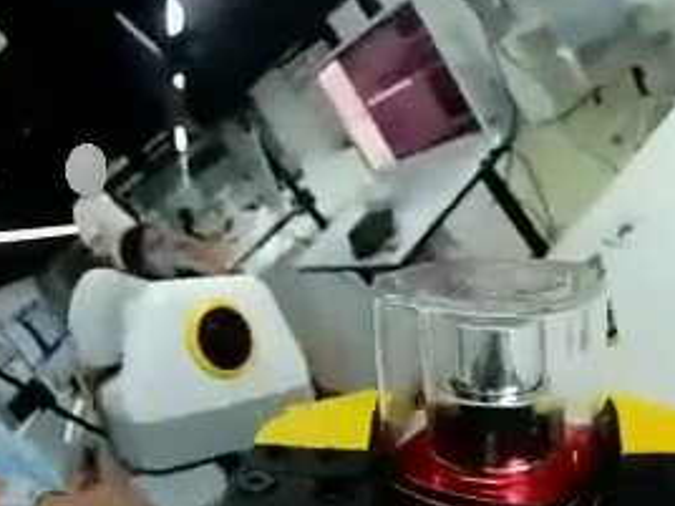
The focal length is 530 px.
Now determine: pixel (x=152, y=298) or pixel (x=318, y=11), which is farther from the camera?
Pixel (x=318, y=11)
For pixel (x=159, y=401) and pixel (x=600, y=167), whose distance to the camera is larger?
Pixel (x=600, y=167)
Is pixel (x=572, y=187) farther from the camera than pixel (x=265, y=39)? Reply YES or NO.
YES
How much distance separates the camera from pixel (x=238, y=388)?
About 182 mm
Based on this photo, what's the distance between pixel (x=600, y=167) and pixel (x=238, y=388)?
About 2618 mm
